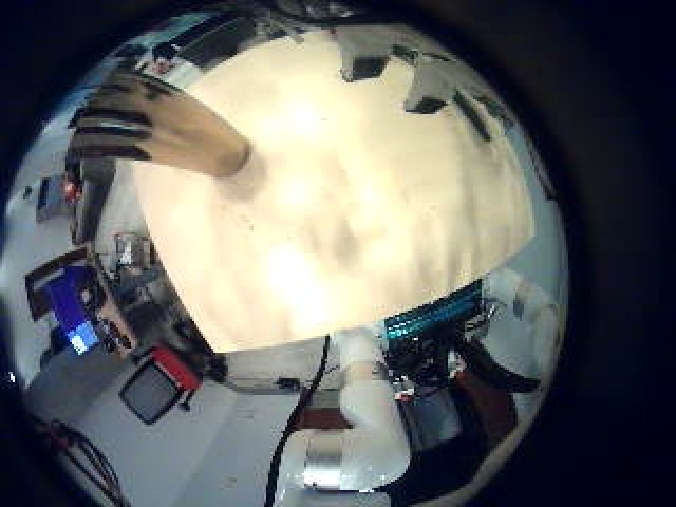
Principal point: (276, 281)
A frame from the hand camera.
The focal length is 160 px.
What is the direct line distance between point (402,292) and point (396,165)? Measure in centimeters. 23.5 centimetres.
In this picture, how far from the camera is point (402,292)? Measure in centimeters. 25.9 centimetres.
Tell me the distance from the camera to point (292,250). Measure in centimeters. 29.1 centimetres.
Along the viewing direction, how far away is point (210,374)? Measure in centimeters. 159.4 centimetres.
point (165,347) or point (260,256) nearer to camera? Point (260,256).
